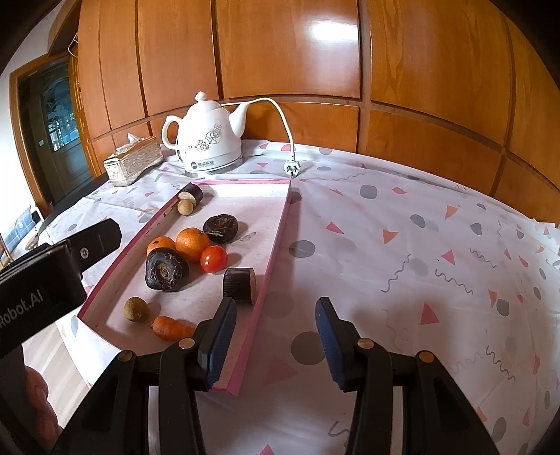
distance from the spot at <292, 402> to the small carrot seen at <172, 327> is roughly 11.6 centimeters
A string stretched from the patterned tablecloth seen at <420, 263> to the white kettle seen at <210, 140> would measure 44.5 centimeters.
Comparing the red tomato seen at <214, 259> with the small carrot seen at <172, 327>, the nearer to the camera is the small carrot.
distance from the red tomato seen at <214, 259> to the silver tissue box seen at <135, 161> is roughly 52.1 centimeters
